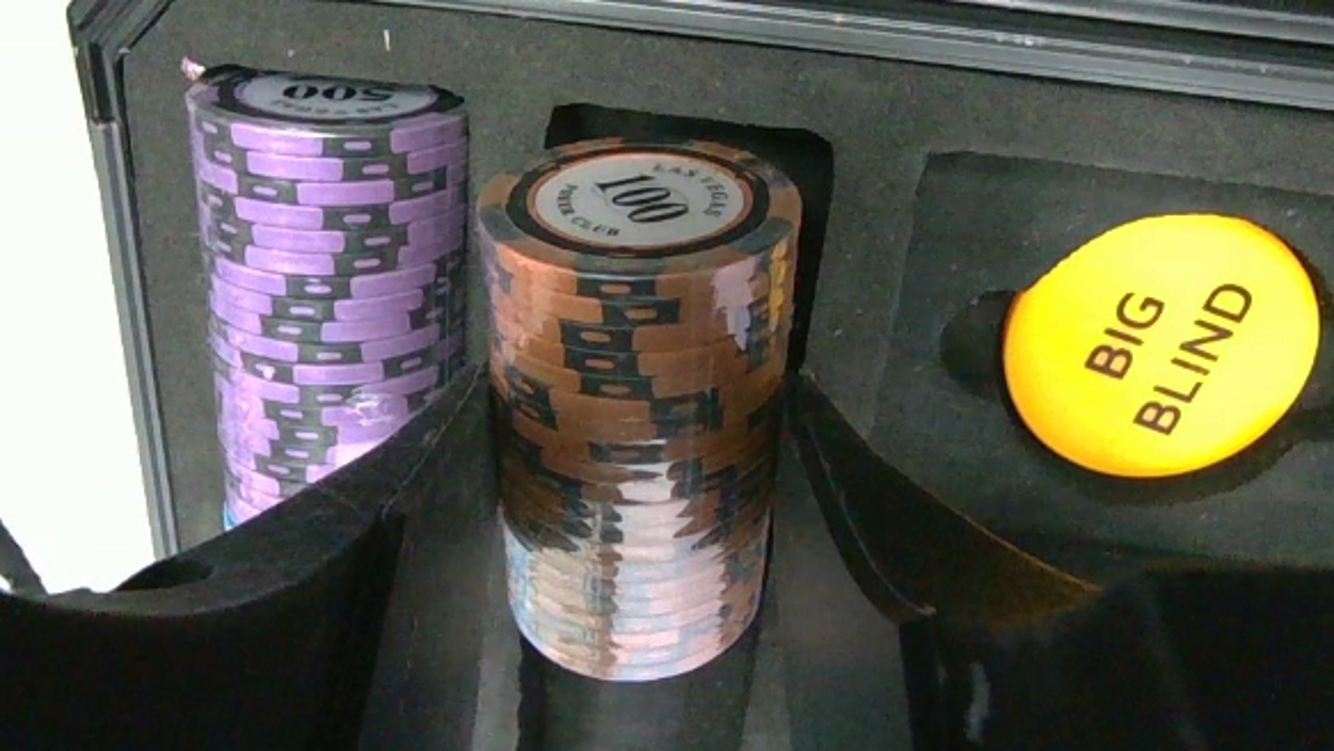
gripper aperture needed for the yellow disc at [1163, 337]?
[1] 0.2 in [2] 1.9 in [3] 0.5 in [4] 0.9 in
2
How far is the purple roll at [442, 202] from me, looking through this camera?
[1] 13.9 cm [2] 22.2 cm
1
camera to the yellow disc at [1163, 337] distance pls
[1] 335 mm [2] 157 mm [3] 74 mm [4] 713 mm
2
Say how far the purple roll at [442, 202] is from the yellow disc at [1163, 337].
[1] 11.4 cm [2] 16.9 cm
1
